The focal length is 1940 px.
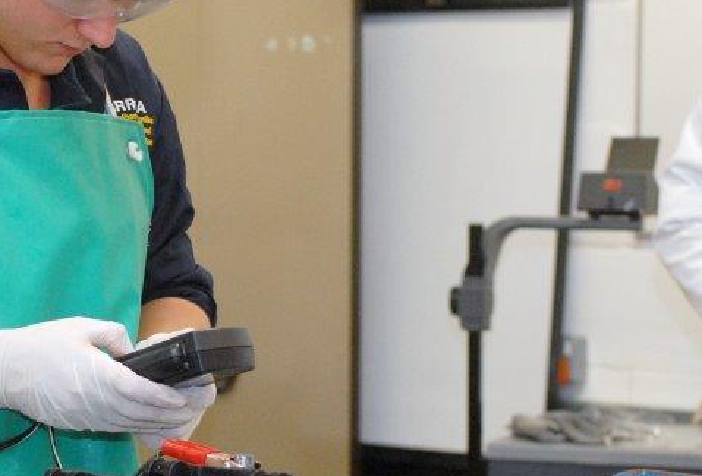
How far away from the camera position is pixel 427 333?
4.38 m

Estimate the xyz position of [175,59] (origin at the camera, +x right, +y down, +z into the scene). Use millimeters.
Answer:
(-341, -347, 3759)

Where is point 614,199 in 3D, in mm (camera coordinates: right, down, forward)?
(467, -68, 3482)

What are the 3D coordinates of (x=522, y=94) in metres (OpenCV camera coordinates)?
(0.37, -0.31, 4.21)

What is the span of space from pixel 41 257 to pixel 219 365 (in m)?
0.27

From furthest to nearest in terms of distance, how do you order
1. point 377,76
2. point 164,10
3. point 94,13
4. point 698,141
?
point 377,76
point 164,10
point 698,141
point 94,13

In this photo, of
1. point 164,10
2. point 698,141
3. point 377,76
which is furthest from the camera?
point 377,76

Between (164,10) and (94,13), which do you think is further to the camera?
(164,10)

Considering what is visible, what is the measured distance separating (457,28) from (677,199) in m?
1.48

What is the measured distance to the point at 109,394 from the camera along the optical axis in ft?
5.01

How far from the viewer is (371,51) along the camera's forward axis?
4.41 metres

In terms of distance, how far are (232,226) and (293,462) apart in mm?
516

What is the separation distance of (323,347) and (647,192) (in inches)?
35.5

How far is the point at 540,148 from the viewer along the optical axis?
13.8 feet

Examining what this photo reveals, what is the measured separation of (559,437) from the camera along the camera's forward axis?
341cm

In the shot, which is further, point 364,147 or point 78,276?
point 364,147

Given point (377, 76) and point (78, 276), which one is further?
point (377, 76)

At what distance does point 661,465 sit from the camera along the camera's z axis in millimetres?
3262

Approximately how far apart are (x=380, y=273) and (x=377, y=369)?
0.22 m

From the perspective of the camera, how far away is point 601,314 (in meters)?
4.14

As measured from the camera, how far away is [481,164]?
14.0 ft

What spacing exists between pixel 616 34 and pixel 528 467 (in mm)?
1127

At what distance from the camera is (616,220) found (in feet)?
11.4
